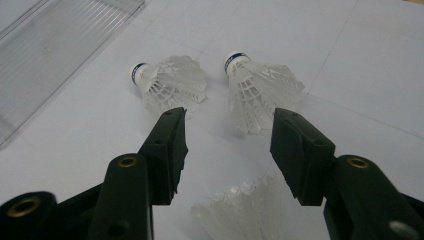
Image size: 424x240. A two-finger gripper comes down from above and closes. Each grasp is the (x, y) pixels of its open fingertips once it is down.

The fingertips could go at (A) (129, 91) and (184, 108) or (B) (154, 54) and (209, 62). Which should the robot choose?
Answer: A

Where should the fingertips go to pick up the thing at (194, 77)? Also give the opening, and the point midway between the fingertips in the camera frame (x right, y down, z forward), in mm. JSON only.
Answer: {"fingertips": [[139, 127], [179, 50]], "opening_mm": 87, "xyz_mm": [-46, -31, 199]}

